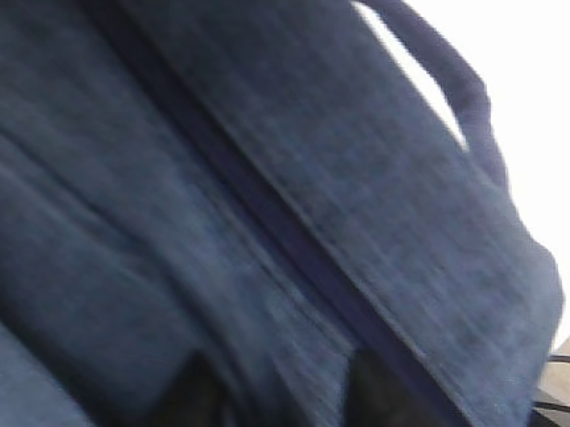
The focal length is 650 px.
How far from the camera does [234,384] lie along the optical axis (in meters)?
0.12

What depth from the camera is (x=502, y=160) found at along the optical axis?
0.38 metres

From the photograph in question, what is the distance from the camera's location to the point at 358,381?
0.341ft

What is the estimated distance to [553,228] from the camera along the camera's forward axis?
0.39 meters

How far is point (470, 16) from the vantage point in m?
0.38

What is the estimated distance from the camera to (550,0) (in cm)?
40.6

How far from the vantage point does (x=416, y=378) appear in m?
0.13

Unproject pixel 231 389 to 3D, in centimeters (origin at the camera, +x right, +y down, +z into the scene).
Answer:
(-0.9, 3.1, 11.4)

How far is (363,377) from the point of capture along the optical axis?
10.4 centimetres

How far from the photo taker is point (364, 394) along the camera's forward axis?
0.10 meters

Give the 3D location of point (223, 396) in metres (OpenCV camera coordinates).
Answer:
(-0.011, 0.032, 0.112)
